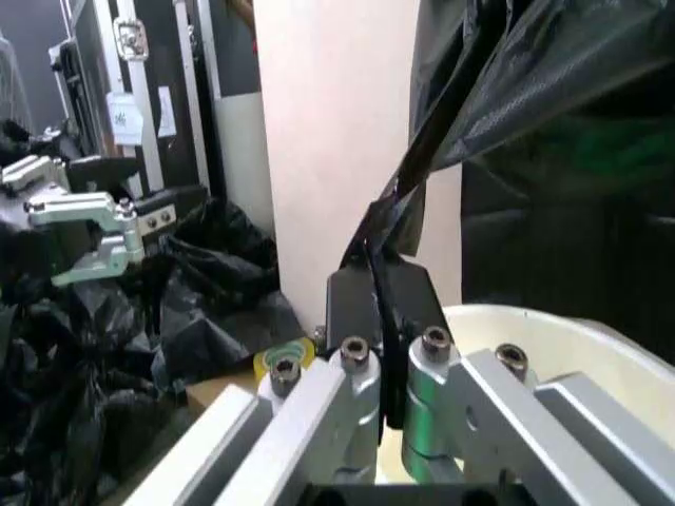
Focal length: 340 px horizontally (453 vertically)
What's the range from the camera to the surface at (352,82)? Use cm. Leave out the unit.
60.5
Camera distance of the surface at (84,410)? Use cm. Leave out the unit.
52.1
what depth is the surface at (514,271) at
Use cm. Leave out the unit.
45.7
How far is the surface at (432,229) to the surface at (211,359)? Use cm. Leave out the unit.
48.2
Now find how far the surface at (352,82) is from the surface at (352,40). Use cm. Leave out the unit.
5.1
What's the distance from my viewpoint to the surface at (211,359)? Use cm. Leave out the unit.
70.9
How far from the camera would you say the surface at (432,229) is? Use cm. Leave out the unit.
56.3
